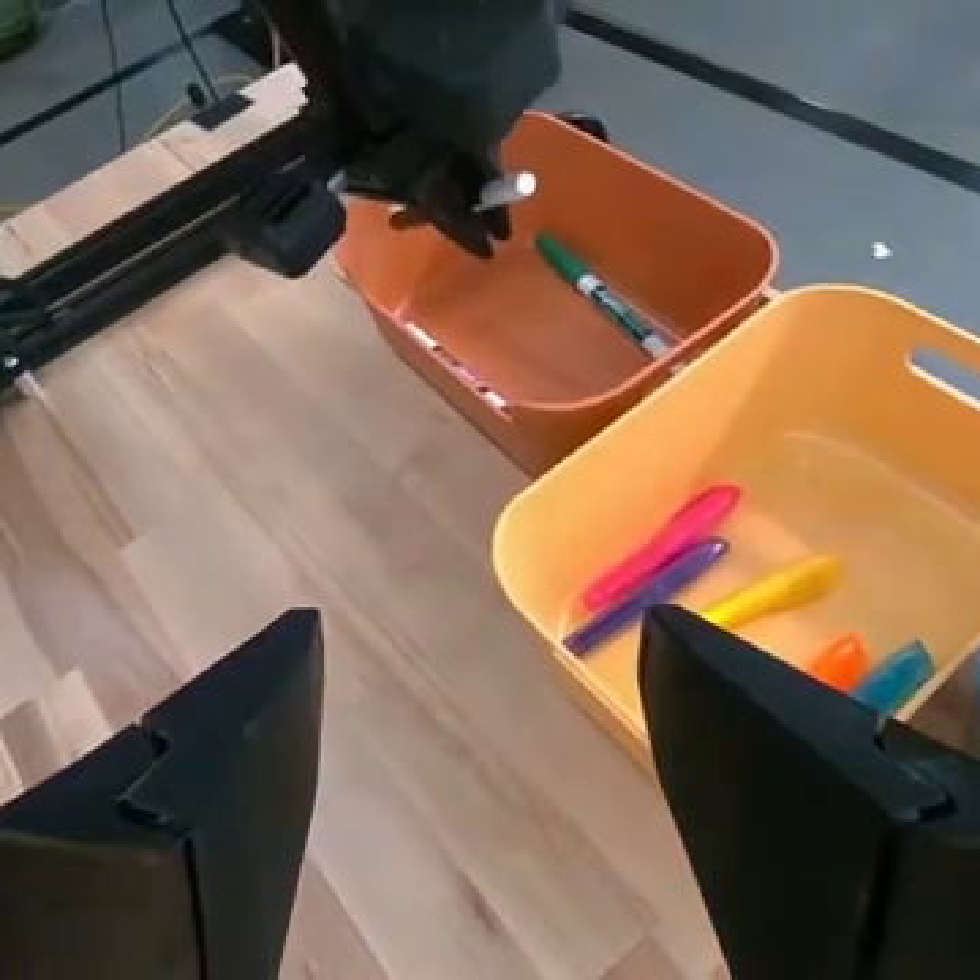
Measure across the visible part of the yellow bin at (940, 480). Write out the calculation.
Actual size: about 15.4 cm
Edge pixels: (700, 359), (944, 680)
Size in pixels = sqrt((944 - 700)^2 + (680 - 359)^2) = 403 px
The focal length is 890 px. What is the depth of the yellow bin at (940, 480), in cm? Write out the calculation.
Depth = focal length * actual size / size in pixels = 890 * 15.4 / 403 = 34.0 cm
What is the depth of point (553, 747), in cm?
35.5
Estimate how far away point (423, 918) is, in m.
0.326
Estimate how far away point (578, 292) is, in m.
0.499
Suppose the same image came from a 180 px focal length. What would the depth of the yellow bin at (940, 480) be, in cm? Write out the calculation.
Depth = focal length * actual size / size in pixels = 180 * 15.4 / 403 = 6.9 cm
